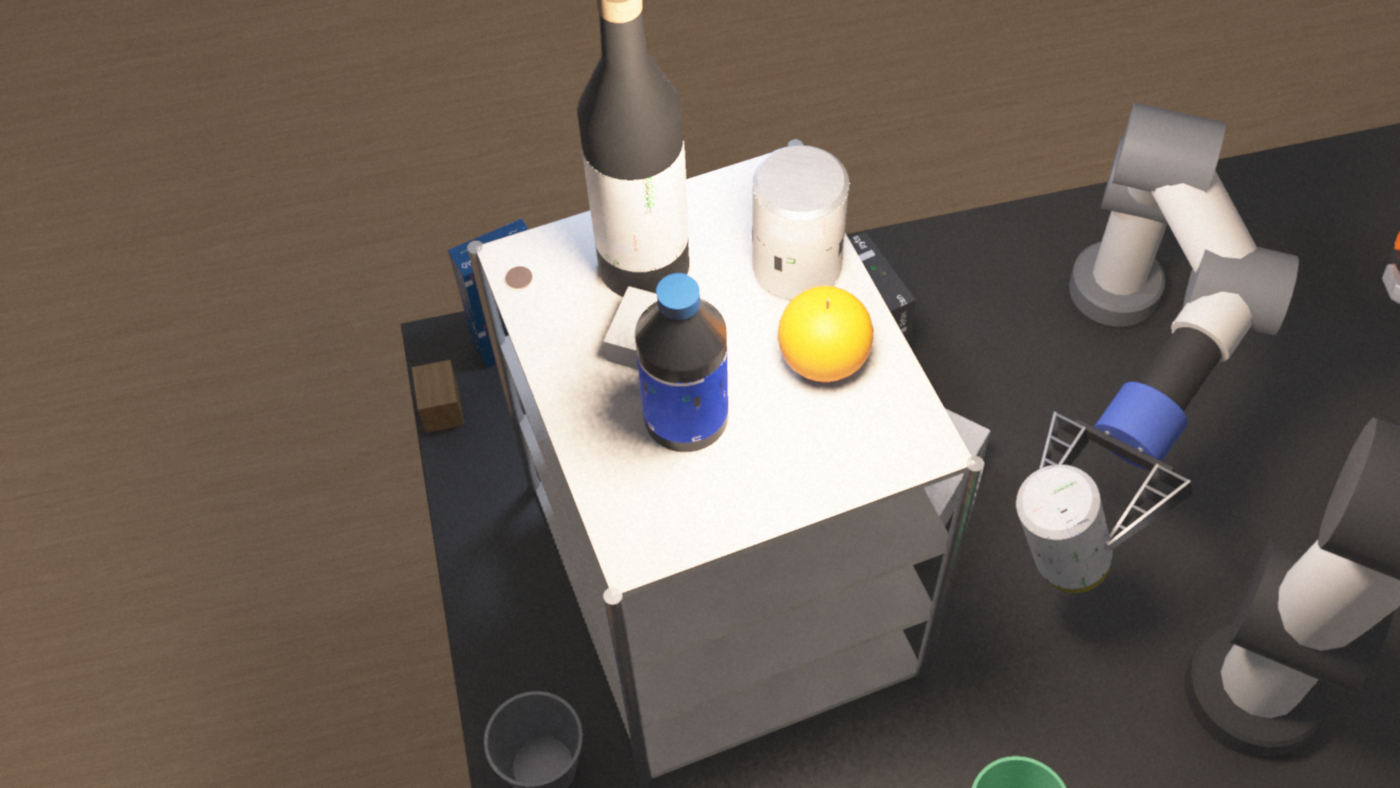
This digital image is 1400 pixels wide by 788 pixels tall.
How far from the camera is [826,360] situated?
45.11 inches

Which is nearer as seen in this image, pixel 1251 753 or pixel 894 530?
pixel 894 530

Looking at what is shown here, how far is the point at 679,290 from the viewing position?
1042mm

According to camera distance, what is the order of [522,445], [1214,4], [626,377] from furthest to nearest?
[1214,4]
[522,445]
[626,377]

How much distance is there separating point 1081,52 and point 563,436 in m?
2.384

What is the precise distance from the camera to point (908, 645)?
1.511 m

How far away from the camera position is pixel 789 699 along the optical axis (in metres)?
1.484

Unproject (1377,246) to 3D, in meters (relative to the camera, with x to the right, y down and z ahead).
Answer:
(0.786, -0.171, 1.769)

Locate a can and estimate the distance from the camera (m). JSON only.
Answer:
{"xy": [798, 220], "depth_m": 1.145}

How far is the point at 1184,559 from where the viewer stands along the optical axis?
5.127 ft

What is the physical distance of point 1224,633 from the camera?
148.1 centimetres

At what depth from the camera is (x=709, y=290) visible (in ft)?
4.079

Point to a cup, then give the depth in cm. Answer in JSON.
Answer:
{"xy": [534, 741], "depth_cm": 147.4}

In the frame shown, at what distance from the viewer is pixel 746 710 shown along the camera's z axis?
147.9cm

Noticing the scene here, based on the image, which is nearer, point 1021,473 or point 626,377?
point 626,377

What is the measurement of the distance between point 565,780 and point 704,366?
0.524 meters

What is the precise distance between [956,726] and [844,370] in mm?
485

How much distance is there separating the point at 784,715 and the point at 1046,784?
0.840 ft

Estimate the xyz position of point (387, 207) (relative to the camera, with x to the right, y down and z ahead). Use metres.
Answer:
(-0.628, -0.375, 3.063)
